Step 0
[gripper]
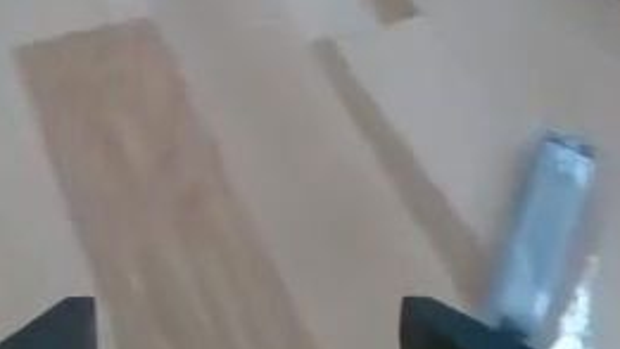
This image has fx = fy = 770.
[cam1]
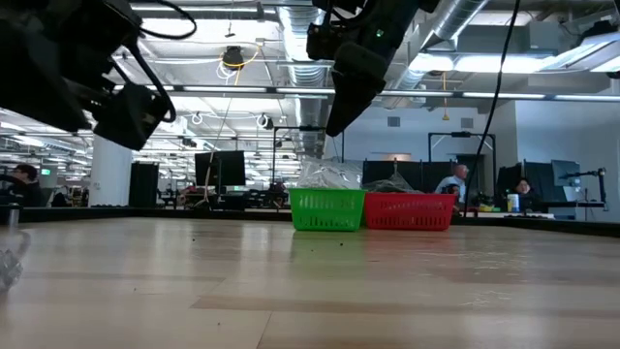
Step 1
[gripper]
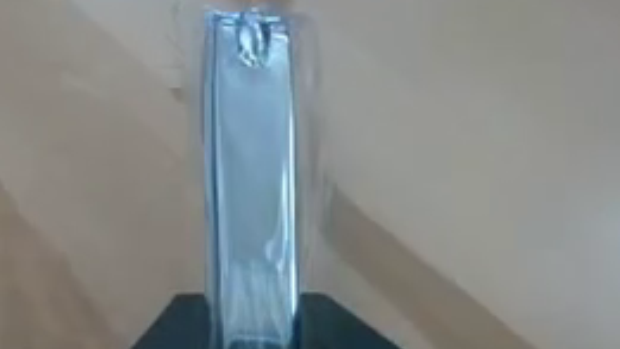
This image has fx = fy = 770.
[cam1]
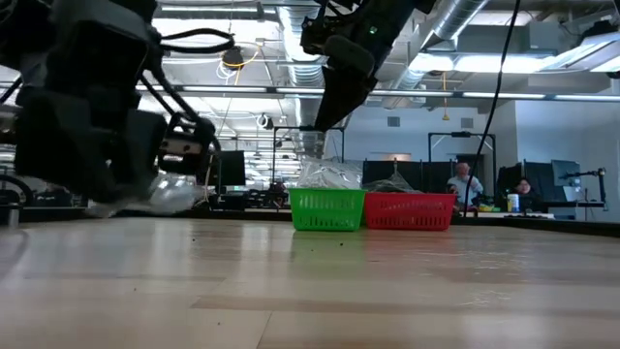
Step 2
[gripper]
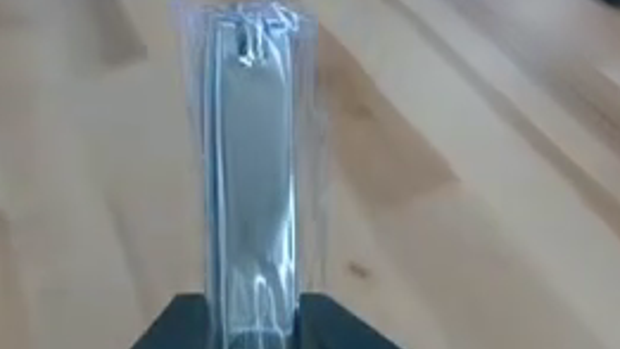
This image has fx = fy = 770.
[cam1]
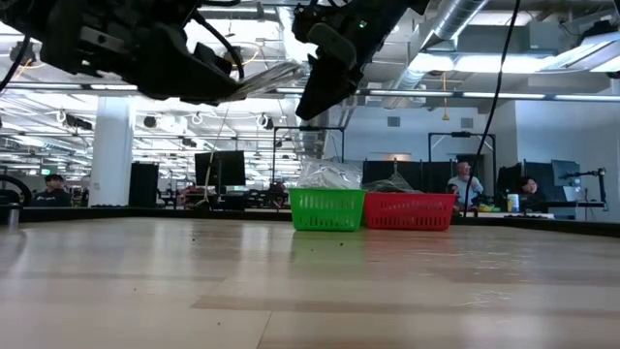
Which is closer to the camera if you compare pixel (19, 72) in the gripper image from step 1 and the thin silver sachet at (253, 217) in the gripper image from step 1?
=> The thin silver sachet at (253, 217) in the gripper image from step 1
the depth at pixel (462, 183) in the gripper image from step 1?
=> Roughly 17.0 cm
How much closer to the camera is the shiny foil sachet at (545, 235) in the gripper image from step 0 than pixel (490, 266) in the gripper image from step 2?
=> 6.1 cm
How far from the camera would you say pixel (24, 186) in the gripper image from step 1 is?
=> Roughly 15.8 cm
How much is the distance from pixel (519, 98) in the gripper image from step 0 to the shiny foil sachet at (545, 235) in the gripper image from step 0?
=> Roughly 5.5 cm
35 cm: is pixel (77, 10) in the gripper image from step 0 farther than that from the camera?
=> No
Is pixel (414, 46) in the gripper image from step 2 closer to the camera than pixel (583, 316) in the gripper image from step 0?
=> No
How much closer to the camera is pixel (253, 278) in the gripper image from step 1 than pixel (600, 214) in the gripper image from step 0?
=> 13.2 cm
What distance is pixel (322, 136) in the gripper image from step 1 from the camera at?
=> Roughly 17.4 cm
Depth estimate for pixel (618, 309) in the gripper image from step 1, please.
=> Roughly 15.6 cm
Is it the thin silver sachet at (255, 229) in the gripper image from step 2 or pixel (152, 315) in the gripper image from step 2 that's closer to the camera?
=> The thin silver sachet at (255, 229) in the gripper image from step 2
